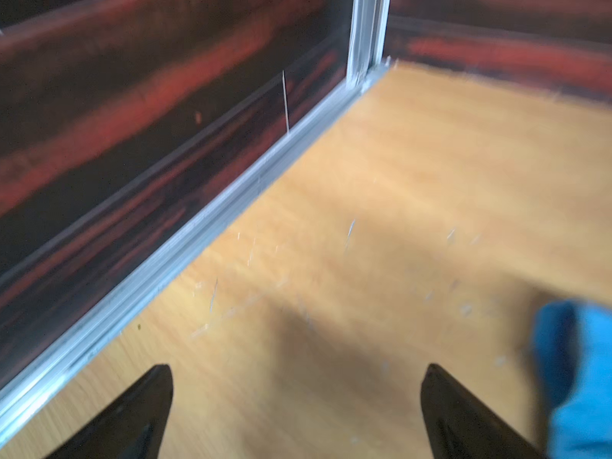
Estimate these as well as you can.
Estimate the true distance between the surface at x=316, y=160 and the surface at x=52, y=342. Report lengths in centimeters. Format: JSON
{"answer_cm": 30.5}

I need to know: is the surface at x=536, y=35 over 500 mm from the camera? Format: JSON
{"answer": false}

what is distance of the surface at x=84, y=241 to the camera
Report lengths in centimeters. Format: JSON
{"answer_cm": 21.8}

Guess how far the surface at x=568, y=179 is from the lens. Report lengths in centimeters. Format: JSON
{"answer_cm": 25.9}

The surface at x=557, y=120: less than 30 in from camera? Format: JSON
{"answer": true}

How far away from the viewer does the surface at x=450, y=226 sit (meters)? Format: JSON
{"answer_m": 0.235}

